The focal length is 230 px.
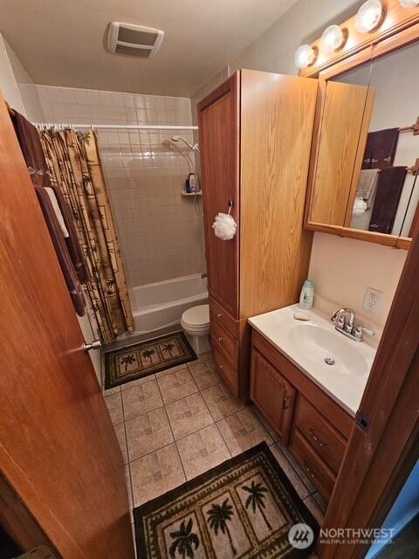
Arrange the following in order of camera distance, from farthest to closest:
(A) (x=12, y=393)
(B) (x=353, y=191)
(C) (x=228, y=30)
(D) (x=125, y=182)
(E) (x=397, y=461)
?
(D) (x=125, y=182) > (C) (x=228, y=30) > (B) (x=353, y=191) > (E) (x=397, y=461) > (A) (x=12, y=393)

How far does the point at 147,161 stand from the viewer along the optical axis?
8.68 ft

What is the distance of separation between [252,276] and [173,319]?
1.47 meters

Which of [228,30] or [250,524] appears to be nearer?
[250,524]

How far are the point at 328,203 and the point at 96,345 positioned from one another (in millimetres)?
1371

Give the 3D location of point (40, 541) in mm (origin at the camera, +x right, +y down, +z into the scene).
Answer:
(-308, 478, 413)

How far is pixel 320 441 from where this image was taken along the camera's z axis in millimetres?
1052

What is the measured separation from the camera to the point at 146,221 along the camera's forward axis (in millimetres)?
2820

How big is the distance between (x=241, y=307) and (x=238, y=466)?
3.14 ft

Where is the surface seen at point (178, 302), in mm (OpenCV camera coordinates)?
(-352, 263, 2580)

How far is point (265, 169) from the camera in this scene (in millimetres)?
1169

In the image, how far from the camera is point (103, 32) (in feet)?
4.56

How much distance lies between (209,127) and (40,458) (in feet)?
4.97

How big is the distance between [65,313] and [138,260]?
217 cm

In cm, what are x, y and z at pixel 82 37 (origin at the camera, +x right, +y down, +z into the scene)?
(-80, -152, 143)

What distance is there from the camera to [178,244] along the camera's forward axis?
3068 mm

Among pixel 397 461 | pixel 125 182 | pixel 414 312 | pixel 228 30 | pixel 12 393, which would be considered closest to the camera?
pixel 12 393

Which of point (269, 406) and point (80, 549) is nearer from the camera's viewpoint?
point (80, 549)

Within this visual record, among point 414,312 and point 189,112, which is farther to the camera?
point 189,112

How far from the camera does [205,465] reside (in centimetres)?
139

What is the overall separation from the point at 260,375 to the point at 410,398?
0.98 meters

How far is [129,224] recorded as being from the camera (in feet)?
9.02

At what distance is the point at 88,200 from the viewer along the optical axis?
6.38ft
